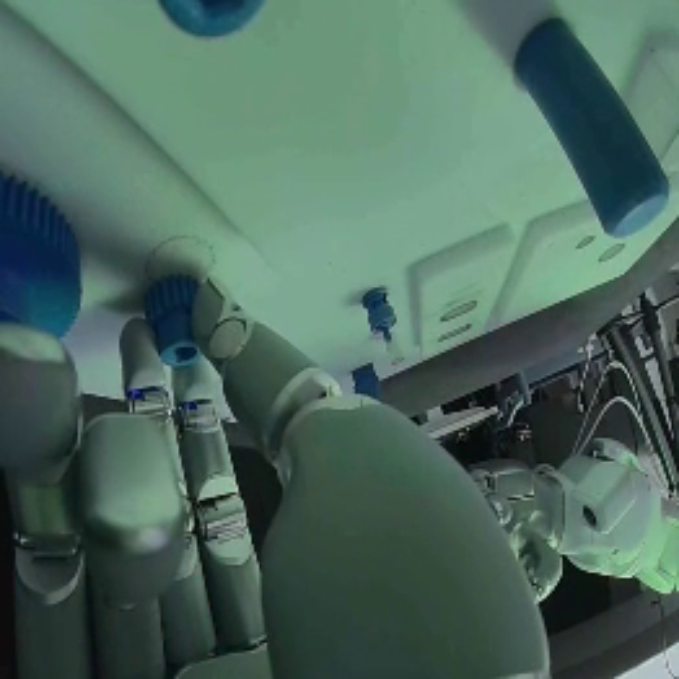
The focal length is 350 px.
Question: Could you check if the spot at pixel (545, 195) is closer to the camera than 6 cm? Return a boolean.
Answer: False

Question: How far does the spot at pixel (156, 283) lie from the point of view of this shot, in centimeters?
Answer: About 10.4 cm

Question: What depth would a depth sensor at the camera report for the spot at pixel (345, 255), in centimeters?
Answer: About 13.6 cm

